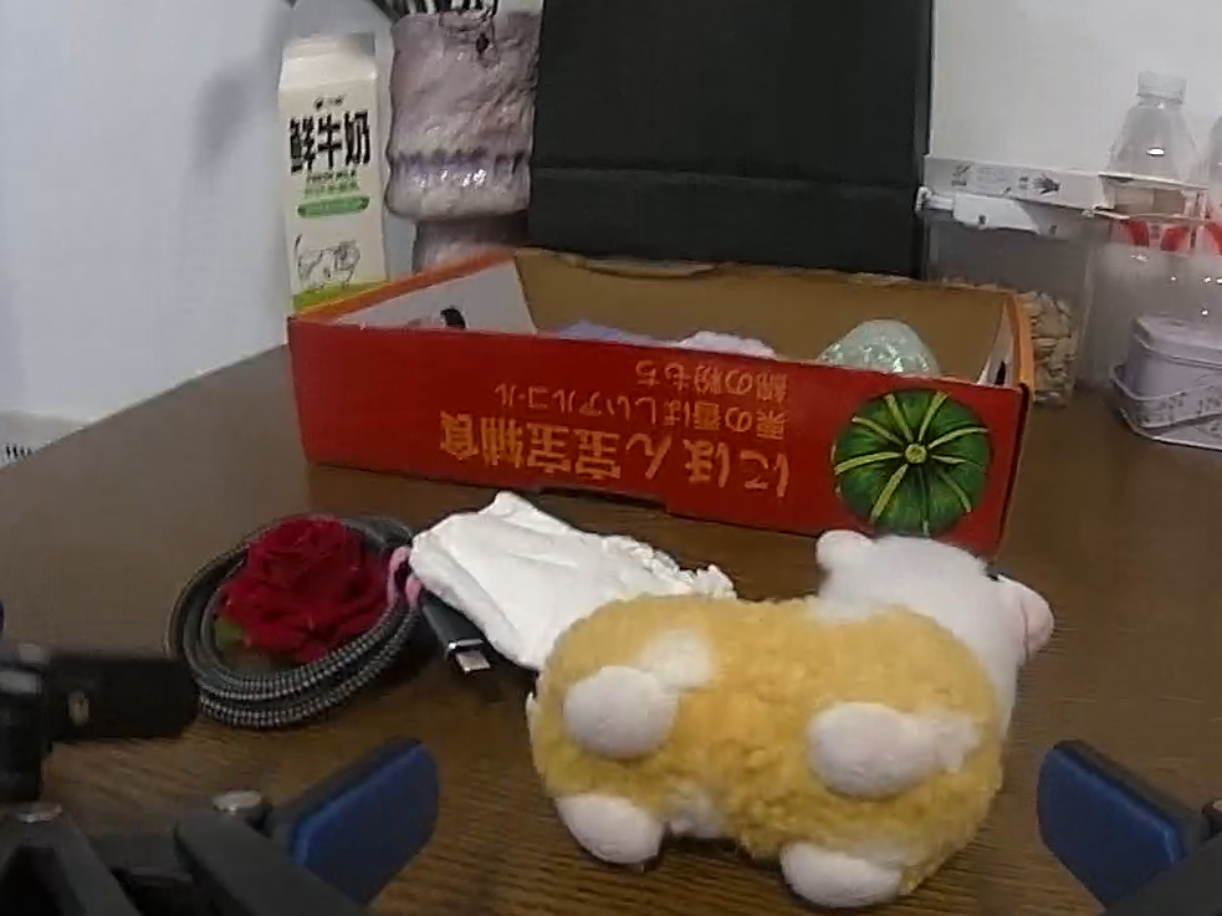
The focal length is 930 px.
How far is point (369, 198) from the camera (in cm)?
58.1
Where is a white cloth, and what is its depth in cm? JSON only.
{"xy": [540, 571], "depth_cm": 25.9}
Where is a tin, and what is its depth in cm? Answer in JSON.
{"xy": [1211, 377], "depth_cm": 48.4}
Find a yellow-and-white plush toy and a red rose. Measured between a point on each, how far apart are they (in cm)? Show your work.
Yellow-and-white plush toy: pixel (777, 714), depth ≈ 17.8 cm
Red rose: pixel (297, 583), depth ≈ 25.1 cm
Difference across the image ≈ 14.0 cm
Depth difference = 25.1 - 17.8 = 7.3 cm
Total distance = √(difference across the image² + depth difference²) = √(14.0² + 7.3²) = 15.8 cm
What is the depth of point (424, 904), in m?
0.183
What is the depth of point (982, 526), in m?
0.341
